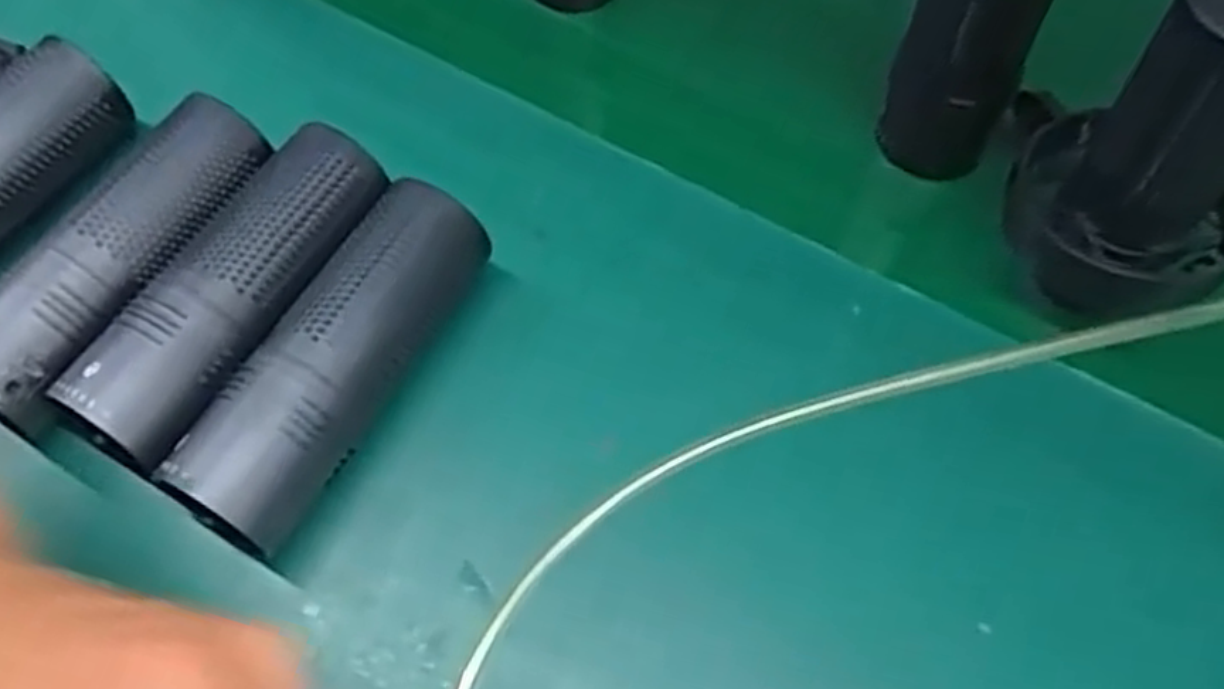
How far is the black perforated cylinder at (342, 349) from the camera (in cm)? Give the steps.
Endpoints: (465, 206), (209, 525)
Actual size: about 17.3 cm
Size in the image = sqrt((465 - 209)^2 + (525 - 206)^2) = 409 px
Focal length: about 1050 px
Depth = focal length * actual size / size in the image = 1050 * 17.3 / 409 = 44.4 cm
